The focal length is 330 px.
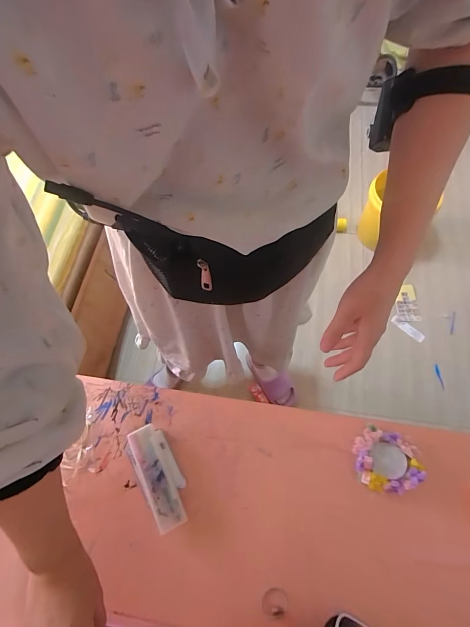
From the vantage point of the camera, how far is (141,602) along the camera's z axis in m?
0.41

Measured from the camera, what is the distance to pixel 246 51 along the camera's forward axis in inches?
9.03

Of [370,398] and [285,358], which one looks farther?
[370,398]

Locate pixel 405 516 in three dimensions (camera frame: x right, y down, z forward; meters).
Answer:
(0.233, 0.276, 0.448)

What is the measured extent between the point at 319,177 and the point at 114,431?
1.488ft

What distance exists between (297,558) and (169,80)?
1.739ft

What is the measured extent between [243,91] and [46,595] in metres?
0.49

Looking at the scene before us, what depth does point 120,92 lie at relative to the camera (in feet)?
0.64

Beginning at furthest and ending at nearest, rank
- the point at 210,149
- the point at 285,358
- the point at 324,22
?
the point at 285,358
the point at 210,149
the point at 324,22

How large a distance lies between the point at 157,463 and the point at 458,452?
0.44 metres

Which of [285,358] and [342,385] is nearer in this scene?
[285,358]

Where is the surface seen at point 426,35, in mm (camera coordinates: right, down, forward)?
(150, -217, 257)

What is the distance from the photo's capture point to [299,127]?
255 mm

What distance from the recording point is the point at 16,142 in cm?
19.0

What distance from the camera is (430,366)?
1255 mm

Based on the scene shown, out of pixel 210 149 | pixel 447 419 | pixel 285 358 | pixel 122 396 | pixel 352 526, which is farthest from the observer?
pixel 447 419

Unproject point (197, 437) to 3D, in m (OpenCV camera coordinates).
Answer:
(-0.057, 0.190, 0.505)

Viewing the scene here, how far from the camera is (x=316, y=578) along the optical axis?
1.386 ft

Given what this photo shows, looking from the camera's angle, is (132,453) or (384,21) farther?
(132,453)

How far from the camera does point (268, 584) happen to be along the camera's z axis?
0.42 meters

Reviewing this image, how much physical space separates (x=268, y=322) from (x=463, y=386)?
3.313ft

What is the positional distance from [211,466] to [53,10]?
0.50 metres

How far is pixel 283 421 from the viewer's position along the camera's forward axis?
494mm
